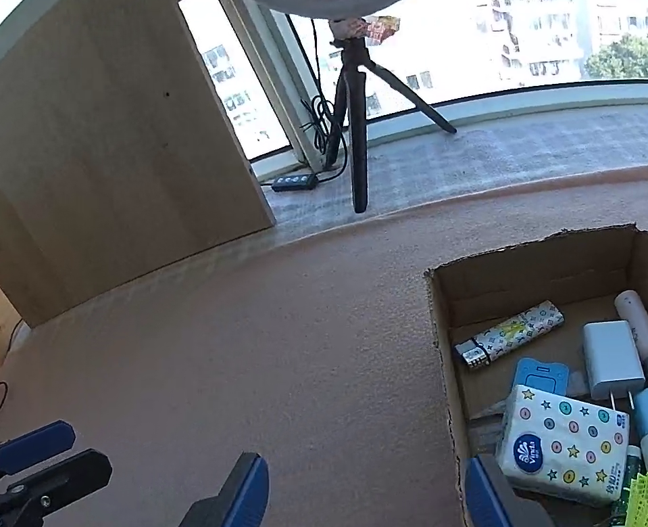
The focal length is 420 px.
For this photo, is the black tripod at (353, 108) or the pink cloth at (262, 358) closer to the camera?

pink cloth

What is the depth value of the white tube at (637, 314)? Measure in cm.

22

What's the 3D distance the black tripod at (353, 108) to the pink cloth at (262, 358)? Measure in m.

0.28

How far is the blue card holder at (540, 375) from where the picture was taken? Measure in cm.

24

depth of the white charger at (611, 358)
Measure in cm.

21

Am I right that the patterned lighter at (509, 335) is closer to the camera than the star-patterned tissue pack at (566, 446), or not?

Nope.

